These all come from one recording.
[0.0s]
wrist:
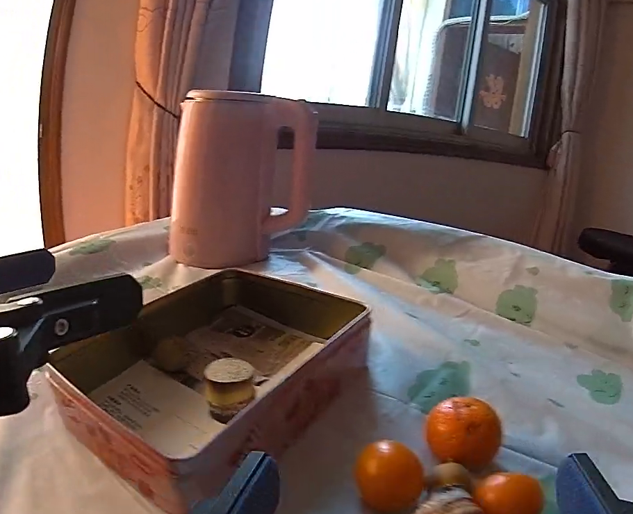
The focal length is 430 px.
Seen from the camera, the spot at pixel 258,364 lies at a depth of 317 mm.
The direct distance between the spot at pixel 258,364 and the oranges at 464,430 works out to 168 mm.
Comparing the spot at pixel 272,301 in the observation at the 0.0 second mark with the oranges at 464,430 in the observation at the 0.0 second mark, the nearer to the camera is the oranges at 464,430 in the observation at the 0.0 second mark.
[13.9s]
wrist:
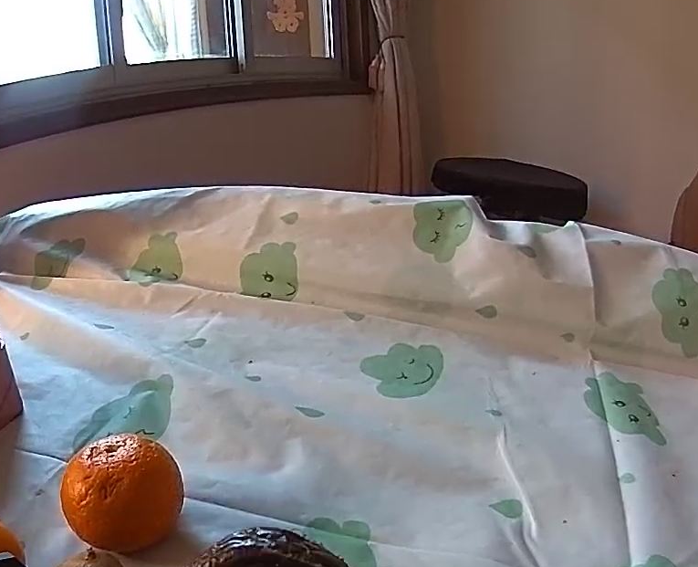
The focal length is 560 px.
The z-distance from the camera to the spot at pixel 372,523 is 194 mm.
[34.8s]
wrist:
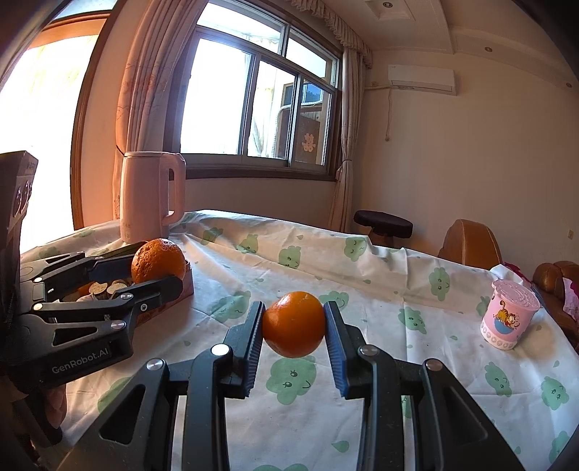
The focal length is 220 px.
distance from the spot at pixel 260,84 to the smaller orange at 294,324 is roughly 1864 mm
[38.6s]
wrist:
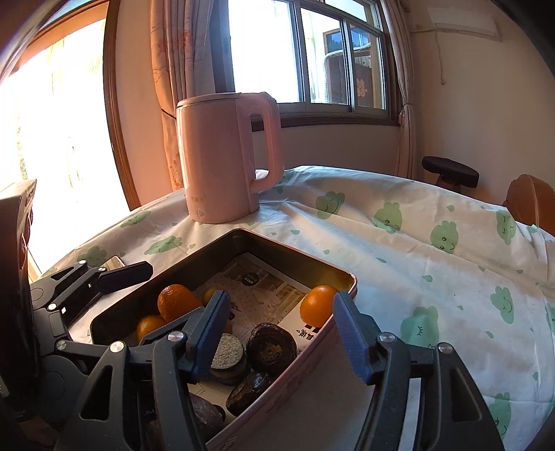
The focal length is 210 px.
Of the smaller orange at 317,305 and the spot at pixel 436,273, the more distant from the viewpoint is the spot at pixel 436,273.
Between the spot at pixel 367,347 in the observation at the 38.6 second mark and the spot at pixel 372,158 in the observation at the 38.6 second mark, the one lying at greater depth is the spot at pixel 372,158 in the observation at the 38.6 second mark.
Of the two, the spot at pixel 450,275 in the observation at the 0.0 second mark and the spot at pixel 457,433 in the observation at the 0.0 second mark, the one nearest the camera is the spot at pixel 457,433 in the observation at the 0.0 second mark.
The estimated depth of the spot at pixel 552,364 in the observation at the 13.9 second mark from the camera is 317 mm.
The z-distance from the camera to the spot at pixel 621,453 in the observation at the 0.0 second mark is 209 mm.
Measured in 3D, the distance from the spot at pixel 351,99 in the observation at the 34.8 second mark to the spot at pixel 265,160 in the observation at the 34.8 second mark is 1215 mm.
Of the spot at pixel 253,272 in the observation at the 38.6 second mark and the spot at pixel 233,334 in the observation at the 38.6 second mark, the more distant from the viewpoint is the spot at pixel 253,272 in the observation at the 38.6 second mark.
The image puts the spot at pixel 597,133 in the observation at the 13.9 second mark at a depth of 2173 mm.
